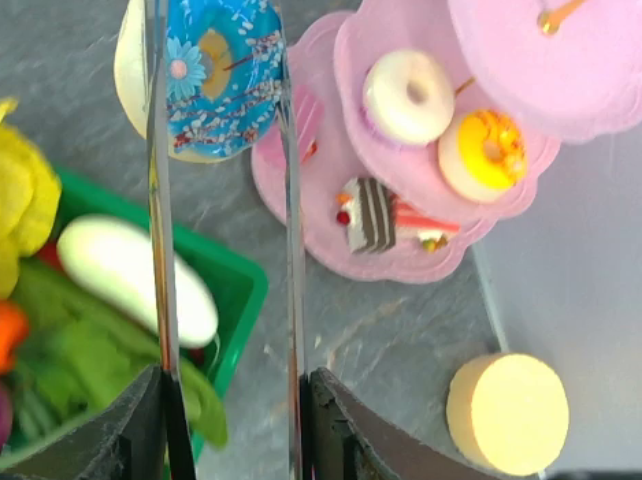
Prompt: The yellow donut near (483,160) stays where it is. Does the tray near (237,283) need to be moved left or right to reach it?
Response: Right

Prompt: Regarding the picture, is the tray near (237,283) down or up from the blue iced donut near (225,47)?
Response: Down

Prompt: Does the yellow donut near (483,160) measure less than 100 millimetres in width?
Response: Yes

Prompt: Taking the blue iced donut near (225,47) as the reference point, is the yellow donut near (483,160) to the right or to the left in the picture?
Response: Right

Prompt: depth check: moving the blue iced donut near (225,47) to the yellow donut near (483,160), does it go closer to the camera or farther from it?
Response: Farther

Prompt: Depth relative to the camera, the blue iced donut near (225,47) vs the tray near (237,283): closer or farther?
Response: Closer

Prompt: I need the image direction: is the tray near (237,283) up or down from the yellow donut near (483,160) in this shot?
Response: Down

